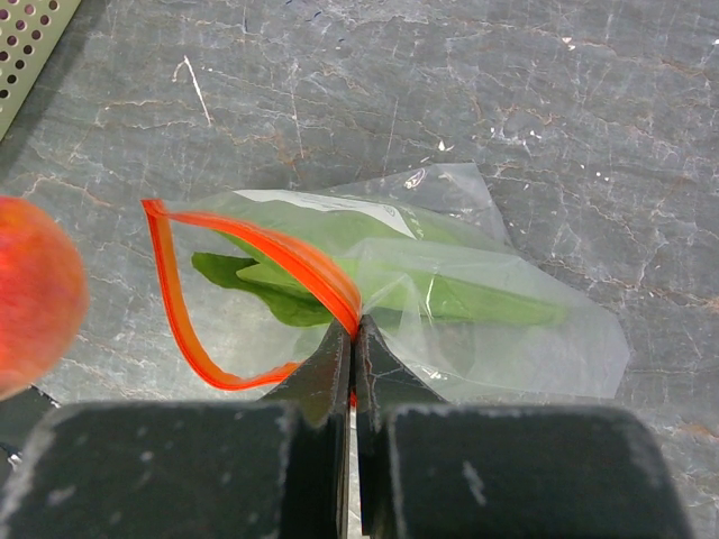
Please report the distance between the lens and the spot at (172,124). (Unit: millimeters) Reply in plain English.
Around 388mm.

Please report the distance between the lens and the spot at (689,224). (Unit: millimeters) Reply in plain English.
Around 336mm.

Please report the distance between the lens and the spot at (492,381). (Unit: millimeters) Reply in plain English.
Around 346mm.

